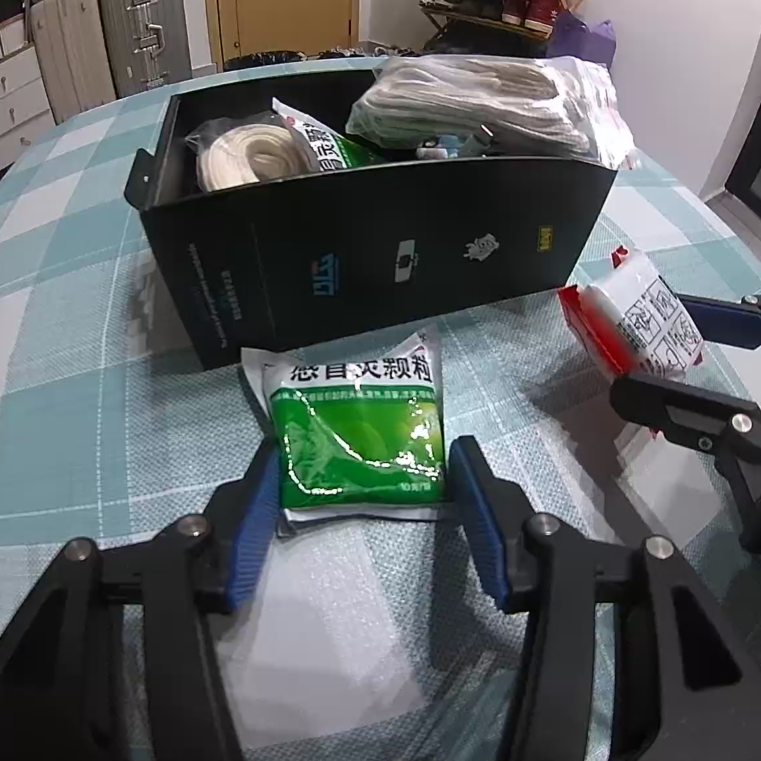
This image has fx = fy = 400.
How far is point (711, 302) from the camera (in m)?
0.13
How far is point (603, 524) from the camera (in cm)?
12.1
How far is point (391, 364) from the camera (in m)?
0.14
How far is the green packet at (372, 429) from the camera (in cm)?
12.7
